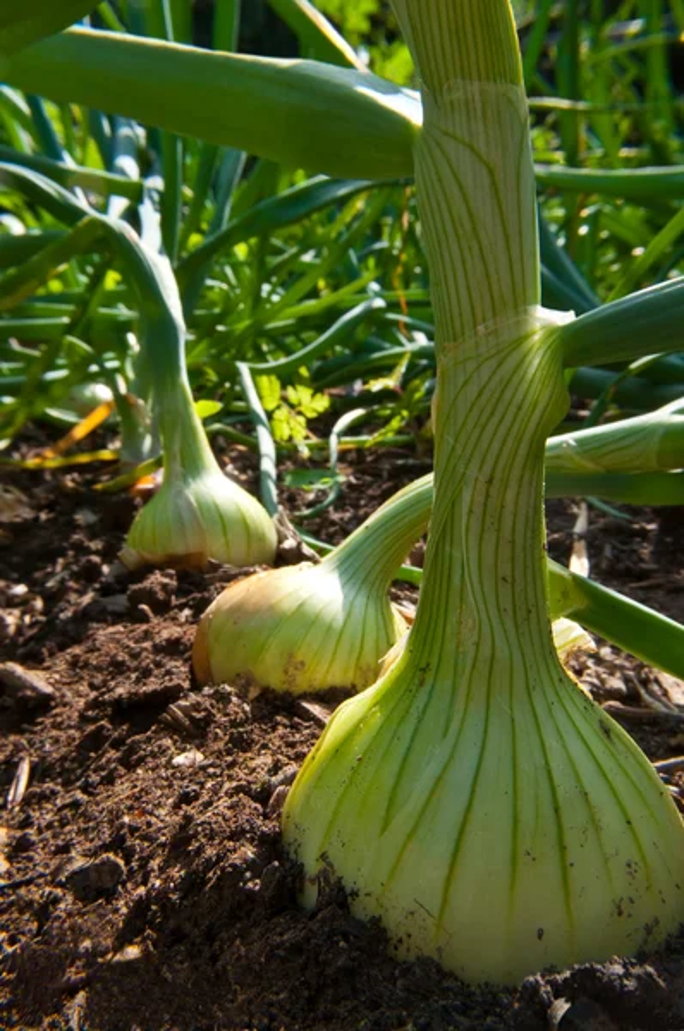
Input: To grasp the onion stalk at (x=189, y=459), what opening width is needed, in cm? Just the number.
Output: 2.1
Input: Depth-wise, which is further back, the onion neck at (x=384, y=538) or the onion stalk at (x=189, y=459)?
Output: onion stalk
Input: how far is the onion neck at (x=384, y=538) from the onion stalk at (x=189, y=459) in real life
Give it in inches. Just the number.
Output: 7.1
